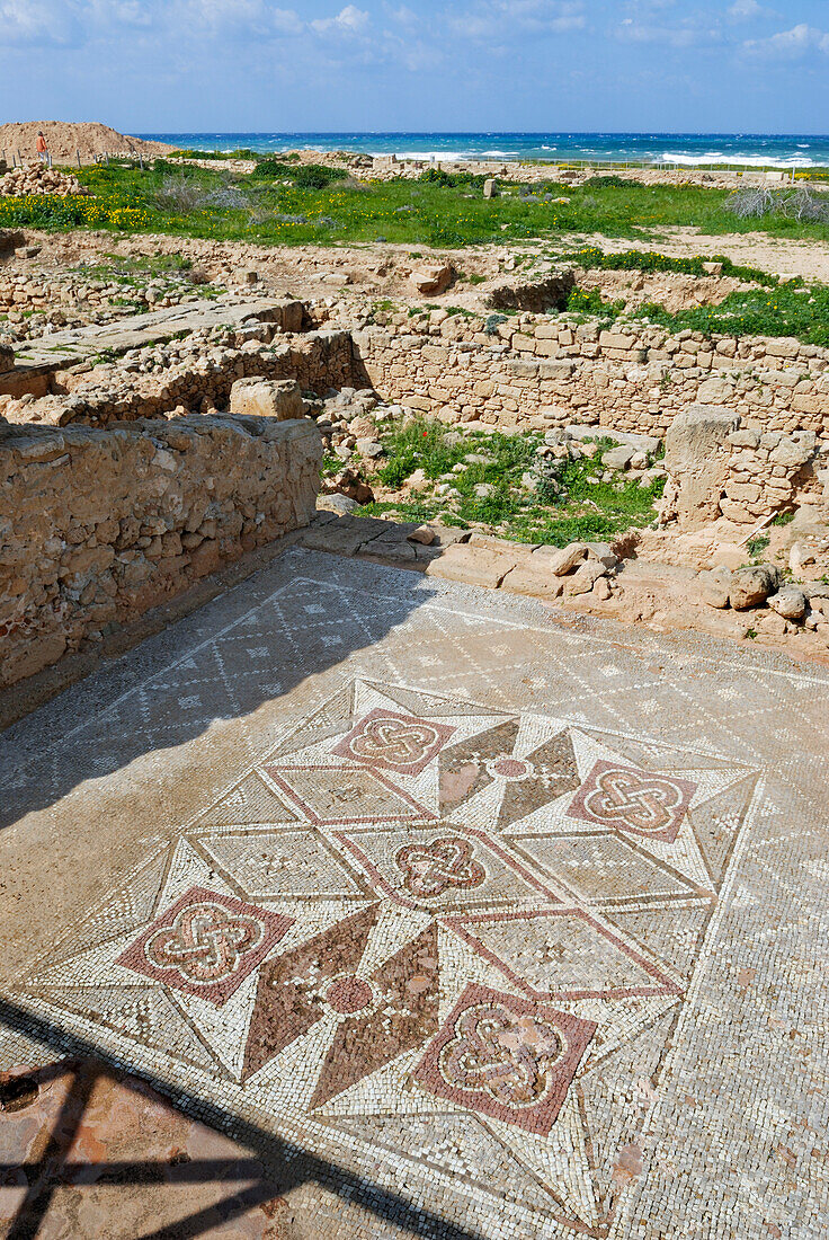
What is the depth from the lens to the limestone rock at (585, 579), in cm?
603.1
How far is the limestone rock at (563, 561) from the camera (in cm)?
628.9
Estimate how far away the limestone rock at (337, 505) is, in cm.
825.8
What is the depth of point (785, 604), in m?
5.46
